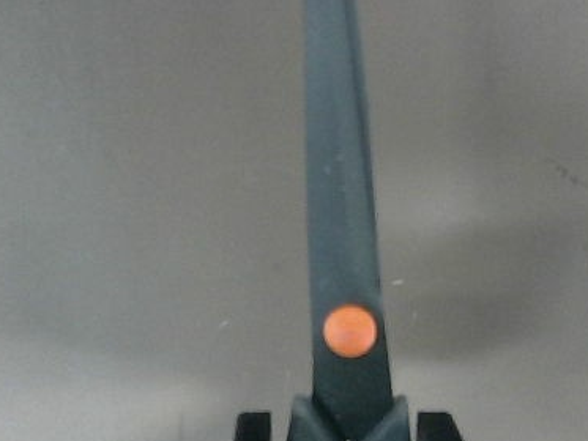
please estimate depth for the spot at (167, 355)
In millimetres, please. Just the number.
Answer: 199
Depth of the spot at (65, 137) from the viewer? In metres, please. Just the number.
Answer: 0.188
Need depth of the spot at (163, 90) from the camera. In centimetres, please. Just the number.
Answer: 18.5
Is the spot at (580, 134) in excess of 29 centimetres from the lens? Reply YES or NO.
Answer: NO
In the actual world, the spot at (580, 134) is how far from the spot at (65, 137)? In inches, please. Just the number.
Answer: 5.1
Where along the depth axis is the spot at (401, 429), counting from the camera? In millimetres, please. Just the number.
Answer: 138
